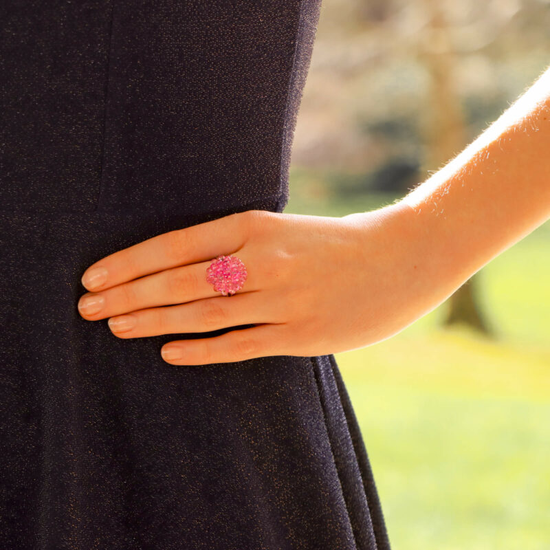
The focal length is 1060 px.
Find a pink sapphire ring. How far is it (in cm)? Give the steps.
Position in the image: (226, 274)
Opposite edges: (212, 260), (240, 288)
Apparent size = sqrt((240 - 212)^2 + (288 - 260)^2) = 40 px
True size: about 2.0 cm
Distance = focal length * true size / apparent size = 1060 * 2.0 / 40 = 53.0 cm
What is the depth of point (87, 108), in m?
0.52
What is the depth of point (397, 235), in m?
0.57
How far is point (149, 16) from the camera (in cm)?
51.4
